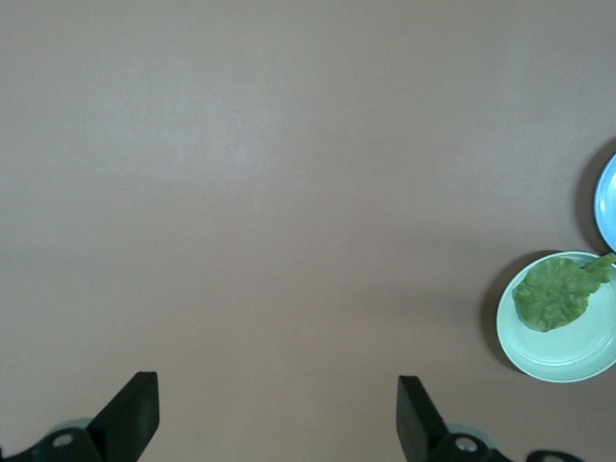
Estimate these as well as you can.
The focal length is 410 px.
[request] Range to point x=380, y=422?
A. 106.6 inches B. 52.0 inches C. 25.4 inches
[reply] C
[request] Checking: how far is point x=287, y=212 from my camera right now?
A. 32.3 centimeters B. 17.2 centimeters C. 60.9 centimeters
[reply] C
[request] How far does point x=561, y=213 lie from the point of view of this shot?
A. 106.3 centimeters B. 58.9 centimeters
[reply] B
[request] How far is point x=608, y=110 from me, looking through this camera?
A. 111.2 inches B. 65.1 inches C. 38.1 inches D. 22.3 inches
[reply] D
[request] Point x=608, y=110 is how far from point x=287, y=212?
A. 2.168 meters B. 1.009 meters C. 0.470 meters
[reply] C
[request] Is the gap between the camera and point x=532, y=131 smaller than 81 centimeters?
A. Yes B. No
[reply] A
